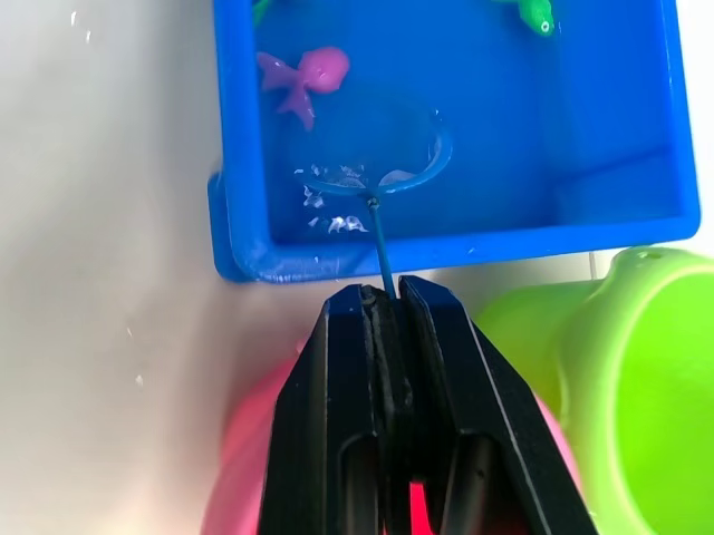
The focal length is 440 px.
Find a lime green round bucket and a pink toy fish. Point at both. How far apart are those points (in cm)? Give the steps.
Lime green round bucket: at (616, 350), depth ≈ 14.2 cm
Pink toy fish: at (324, 67), depth ≈ 18.6 cm
Gap across the image ≈ 15.0 cm
Depth gap = 18.6 - 14.2 = 4.4 cm
Total distance = √(gap across the image² + depth gap²) = √(15.0² + 4.4²) = 15.6 cm
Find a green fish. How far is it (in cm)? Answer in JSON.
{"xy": [531, 16], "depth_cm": 23.2}
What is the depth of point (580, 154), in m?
0.23
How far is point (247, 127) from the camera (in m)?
0.12
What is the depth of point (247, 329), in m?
0.19
